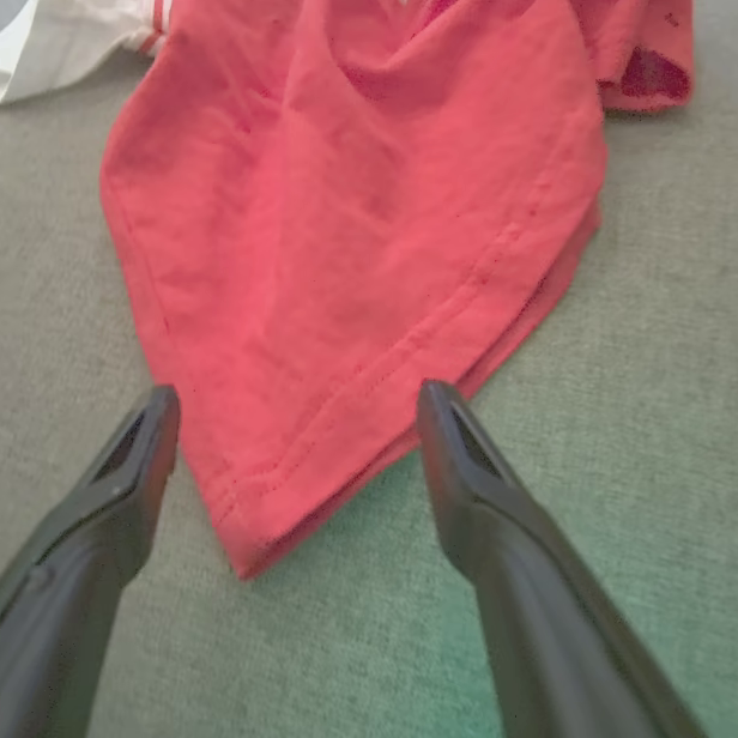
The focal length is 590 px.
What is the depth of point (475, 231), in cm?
16.6
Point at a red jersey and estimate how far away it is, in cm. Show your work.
Pixel: (361, 174)
Edges: (126, 281), (691, 57)
Apparent size = sqrt((691 - 126)^2 + (281 - 57)^2) = 608 px
Actual size: about 19.9 cm
Depth = focal length * actual size / apparent size = 590 * 19.9 / 608 = 19.3 cm
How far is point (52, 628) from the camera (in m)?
0.069
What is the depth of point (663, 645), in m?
0.117
